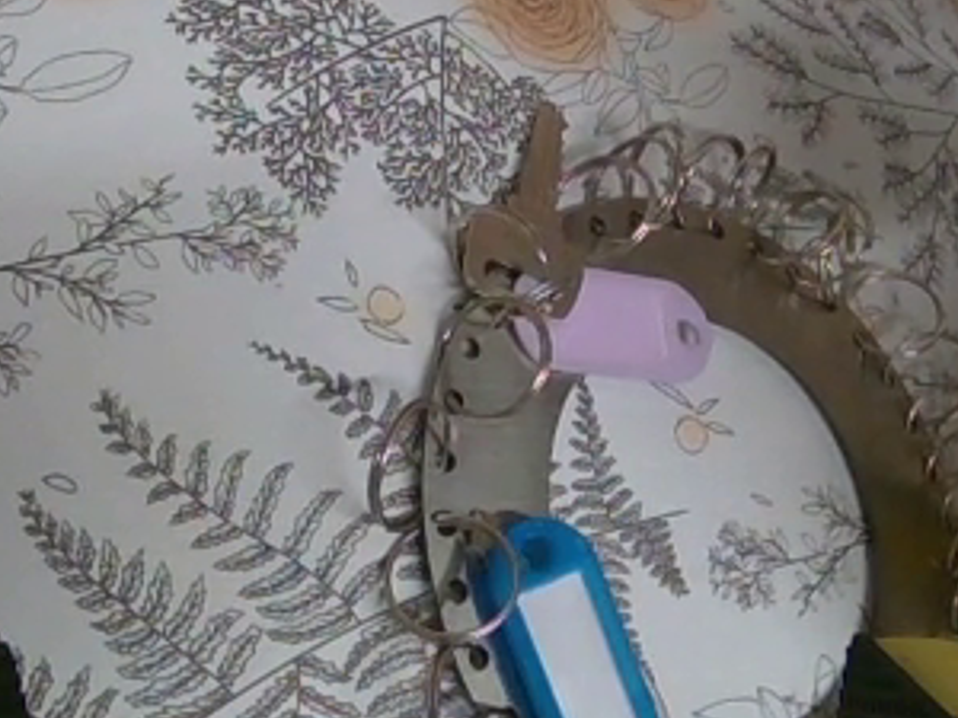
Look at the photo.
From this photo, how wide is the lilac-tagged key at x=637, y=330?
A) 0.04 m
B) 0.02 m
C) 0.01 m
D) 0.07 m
B)
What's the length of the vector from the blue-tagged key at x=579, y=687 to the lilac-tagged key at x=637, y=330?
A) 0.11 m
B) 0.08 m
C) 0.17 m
B)
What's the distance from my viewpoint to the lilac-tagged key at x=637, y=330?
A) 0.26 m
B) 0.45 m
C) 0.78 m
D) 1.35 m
A)
